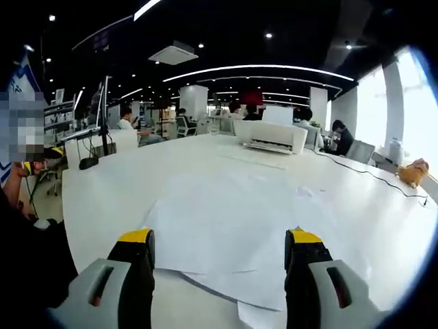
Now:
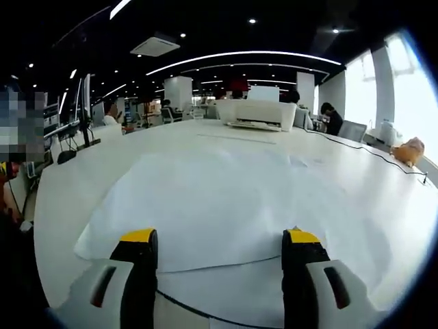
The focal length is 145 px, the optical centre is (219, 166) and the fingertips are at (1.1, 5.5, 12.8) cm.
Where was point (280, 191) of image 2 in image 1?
[286, 217]
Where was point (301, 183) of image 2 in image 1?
[303, 211]
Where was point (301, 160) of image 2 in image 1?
[307, 188]
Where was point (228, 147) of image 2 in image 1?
[242, 171]
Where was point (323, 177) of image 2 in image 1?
[324, 207]
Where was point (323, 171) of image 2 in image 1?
[325, 200]
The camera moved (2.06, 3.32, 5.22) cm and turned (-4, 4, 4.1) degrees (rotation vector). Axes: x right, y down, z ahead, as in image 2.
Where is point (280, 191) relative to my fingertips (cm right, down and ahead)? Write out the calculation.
Match in image 1: (286, 217)
Lens distortion: too large to triangulate
Estimated depth ≈ 18.0 cm
Right of the camera ≈ 8.3 cm
Down from the camera ≈ 3.3 cm
Offset = (right, down, depth) − fingertips = (8.3, 3.3, 18.0) − (1.1, 5.5, 12.8) = (7.2, -2.2, 5.2) cm
Between the fingers? no
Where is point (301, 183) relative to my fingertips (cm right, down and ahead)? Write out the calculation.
Match in image 1: (303, 211)
Lens distortion: too large to triangulate
Estimated depth ≈ 19.7 cm
Right of the camera ≈ 12.7 cm
Down from the camera ≈ 2.6 cm
Offset = (right, down, depth) − fingertips = (12.7, 2.6, 19.7) − (1.1, 5.5, 12.8) = (11.6, -2.9, 6.9) cm
Between the fingers? no
